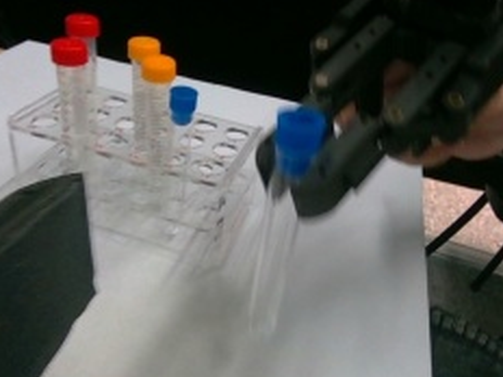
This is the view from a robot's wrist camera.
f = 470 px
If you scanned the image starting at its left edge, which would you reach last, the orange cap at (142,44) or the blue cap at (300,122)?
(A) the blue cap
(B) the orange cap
(A)
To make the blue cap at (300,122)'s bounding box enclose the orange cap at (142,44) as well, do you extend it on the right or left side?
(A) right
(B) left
(B)
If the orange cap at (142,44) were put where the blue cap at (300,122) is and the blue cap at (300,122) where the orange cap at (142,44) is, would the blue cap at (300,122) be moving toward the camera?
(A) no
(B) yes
(A)
